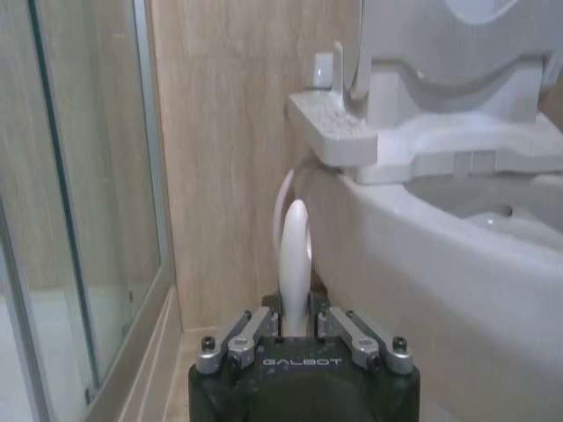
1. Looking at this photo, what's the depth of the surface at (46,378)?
~39.3 cm
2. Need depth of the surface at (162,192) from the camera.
~71.7 cm
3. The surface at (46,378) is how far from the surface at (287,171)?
~59.9 cm
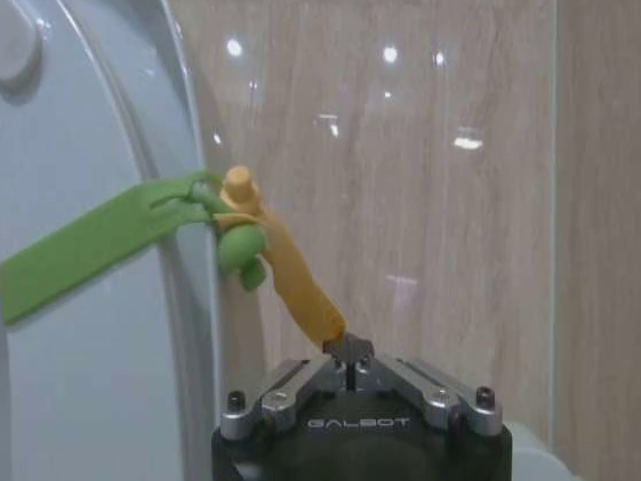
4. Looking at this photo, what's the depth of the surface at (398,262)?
~52.0 cm
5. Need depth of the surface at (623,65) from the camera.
~42.7 cm
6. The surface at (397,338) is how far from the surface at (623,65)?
~37.5 cm
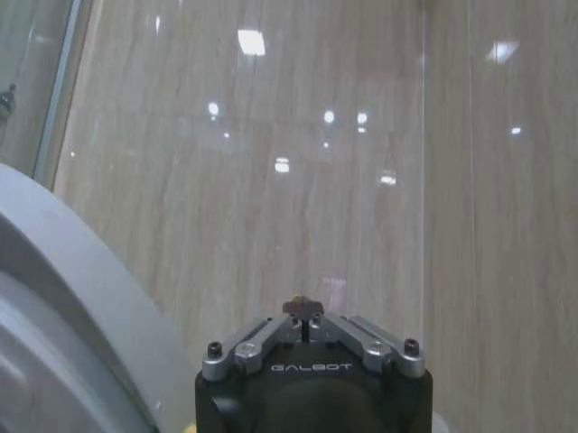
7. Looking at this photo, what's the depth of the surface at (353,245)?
~72.3 cm
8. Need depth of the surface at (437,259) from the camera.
~68.0 cm
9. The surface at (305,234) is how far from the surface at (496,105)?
~43.8 cm
